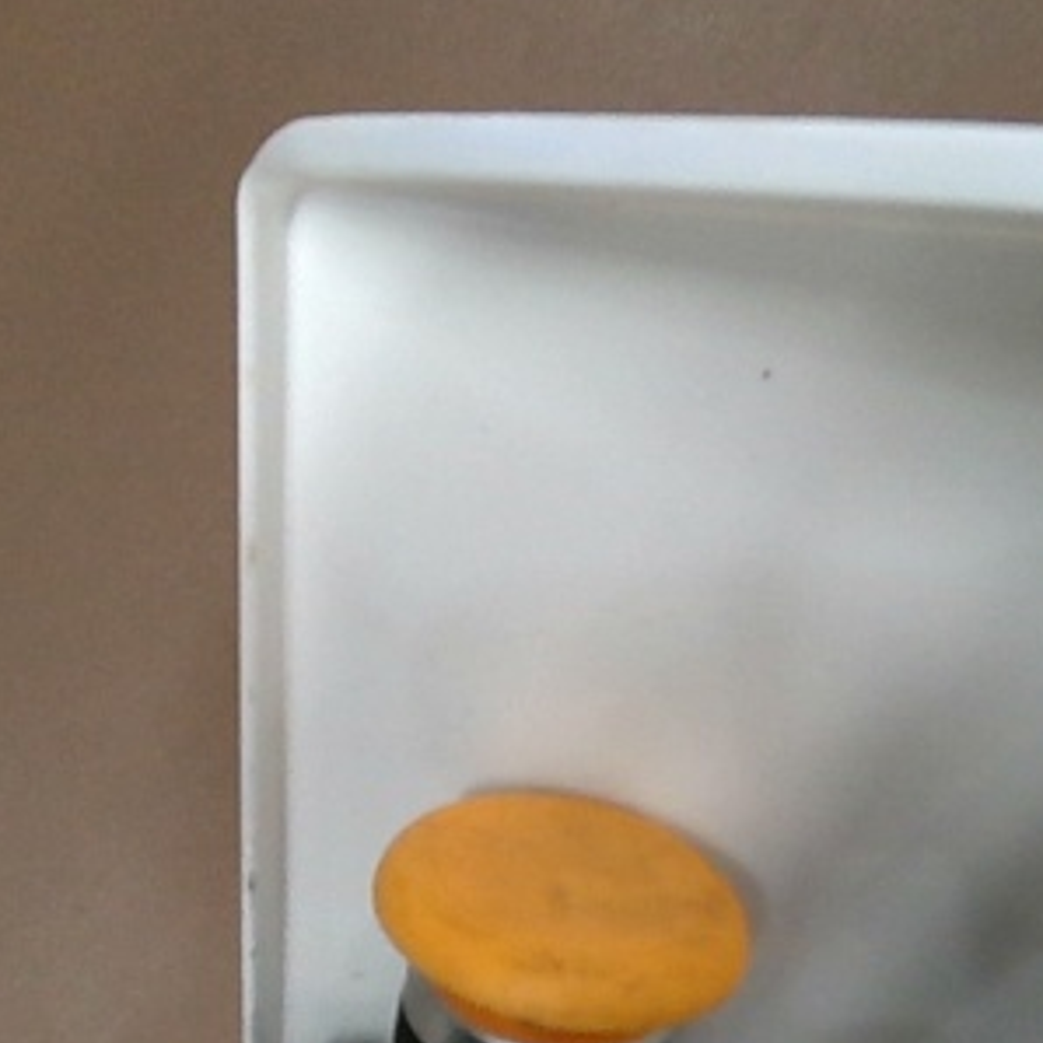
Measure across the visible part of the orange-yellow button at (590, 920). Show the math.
True size ≈ 3.4 cm
Endpoints: (383, 920), (747, 920)
Size in pixels = 747 - 383 = 364 px
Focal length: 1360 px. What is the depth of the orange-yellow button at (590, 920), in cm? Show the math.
Distance = focal length * true size / size in pixels = 1360 * 3.4 / 364 = 12.7 cm
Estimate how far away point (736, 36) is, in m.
0.324
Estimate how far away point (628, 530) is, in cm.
13.2
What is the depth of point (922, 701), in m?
0.132
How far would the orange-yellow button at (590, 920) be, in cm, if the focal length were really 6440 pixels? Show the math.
Distance = focal length * true size / size in pixels = 6440 * 3.4 / 364 = 60.2 cm
